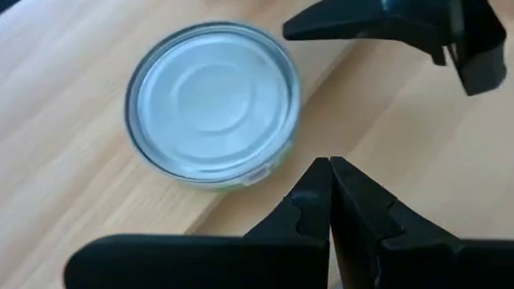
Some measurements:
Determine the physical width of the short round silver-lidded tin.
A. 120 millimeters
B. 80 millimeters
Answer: B
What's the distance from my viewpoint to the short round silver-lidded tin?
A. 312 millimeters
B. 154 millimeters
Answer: B
